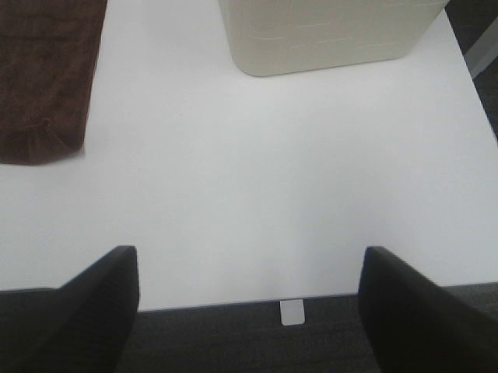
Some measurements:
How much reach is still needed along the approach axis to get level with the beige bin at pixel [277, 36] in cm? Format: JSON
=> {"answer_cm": 27.7}
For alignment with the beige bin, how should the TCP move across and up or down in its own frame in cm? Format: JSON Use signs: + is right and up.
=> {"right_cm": 3.2, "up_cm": 6.1}
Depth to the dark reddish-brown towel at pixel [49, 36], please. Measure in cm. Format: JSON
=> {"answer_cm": 43.1}
